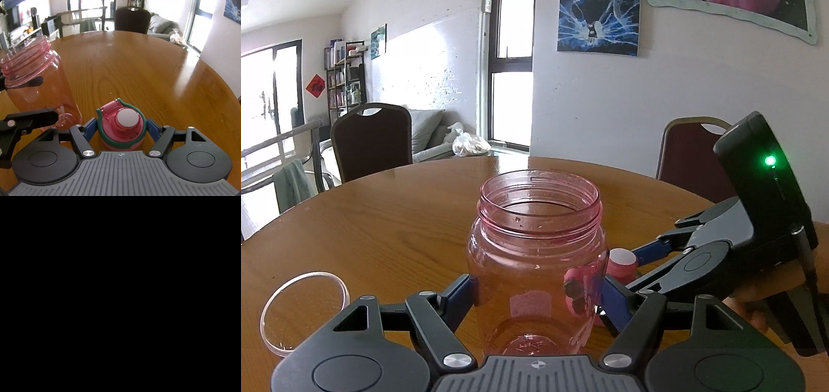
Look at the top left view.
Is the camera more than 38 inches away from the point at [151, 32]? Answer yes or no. Yes.
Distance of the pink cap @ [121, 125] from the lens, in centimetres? 11 centimetres.
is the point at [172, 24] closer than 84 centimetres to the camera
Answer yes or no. No.
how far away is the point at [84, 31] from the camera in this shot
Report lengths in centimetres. 78 centimetres.
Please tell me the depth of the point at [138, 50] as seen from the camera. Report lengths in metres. 0.38 metres.
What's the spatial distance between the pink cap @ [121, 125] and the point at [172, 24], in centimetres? 213 centimetres.
